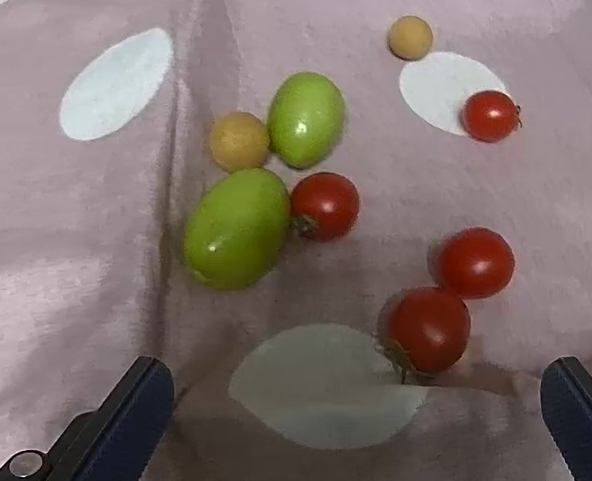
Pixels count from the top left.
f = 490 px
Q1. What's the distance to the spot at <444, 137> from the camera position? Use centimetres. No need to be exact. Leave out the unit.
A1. 24

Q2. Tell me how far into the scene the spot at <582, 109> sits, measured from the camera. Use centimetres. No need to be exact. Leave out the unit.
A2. 25

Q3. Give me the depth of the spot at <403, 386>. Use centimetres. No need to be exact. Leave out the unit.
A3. 14

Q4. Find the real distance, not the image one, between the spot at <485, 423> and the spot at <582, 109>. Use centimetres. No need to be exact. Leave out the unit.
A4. 21

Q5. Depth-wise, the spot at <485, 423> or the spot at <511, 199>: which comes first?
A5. spot at <485, 423>

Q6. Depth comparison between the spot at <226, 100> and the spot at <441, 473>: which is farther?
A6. spot at <226, 100>

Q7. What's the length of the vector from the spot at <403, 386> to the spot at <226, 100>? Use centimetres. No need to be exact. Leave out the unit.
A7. 16

